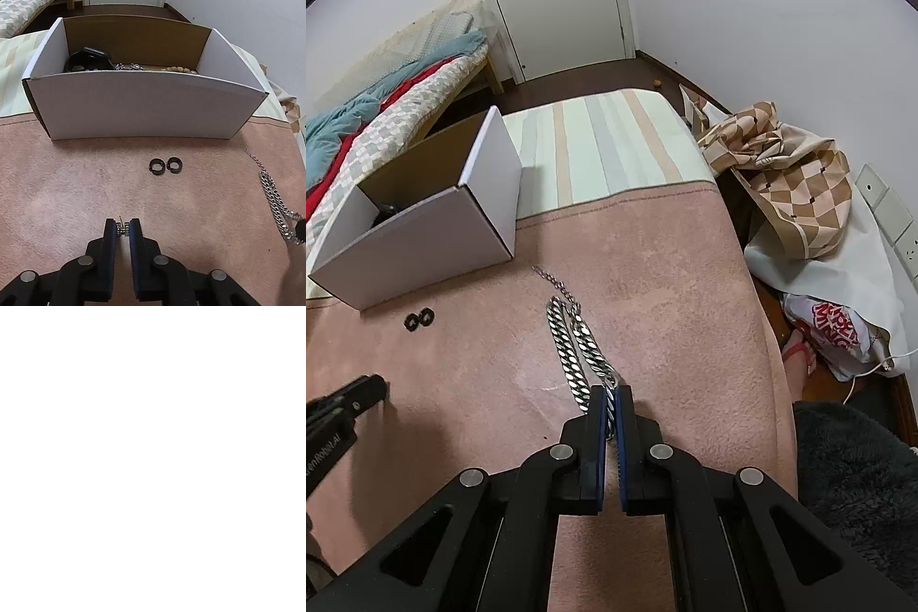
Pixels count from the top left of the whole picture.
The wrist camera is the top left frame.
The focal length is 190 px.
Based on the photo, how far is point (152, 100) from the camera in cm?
12.7

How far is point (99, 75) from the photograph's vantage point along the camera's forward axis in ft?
0.326

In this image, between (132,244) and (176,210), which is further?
(176,210)

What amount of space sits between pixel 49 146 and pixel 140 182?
8.5 cm

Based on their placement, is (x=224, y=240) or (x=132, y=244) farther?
(x=224, y=240)

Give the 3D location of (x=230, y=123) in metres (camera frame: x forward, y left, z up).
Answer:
(0.162, -0.073, 0.029)

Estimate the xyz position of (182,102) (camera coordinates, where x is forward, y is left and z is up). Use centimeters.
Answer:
(13.3, -2.3, 3.7)

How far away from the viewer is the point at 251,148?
19.0cm

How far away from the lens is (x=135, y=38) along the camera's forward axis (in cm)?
18.7

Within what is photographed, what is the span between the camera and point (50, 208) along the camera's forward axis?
0.387 ft

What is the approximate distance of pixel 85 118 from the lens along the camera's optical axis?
0.427 feet

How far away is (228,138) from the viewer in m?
0.188

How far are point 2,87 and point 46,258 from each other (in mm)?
187

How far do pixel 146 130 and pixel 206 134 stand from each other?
0.059 m

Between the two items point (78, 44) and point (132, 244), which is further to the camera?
point (78, 44)

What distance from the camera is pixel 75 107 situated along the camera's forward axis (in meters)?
0.118

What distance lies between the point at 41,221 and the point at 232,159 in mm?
178

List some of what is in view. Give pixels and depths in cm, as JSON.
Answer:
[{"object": "small studded earring", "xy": [123, 229], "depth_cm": 12.3}, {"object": "pink cover", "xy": [28, 196], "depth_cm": 11.8}, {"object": "white cardboard box", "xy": [143, 105], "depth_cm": 13.0}]
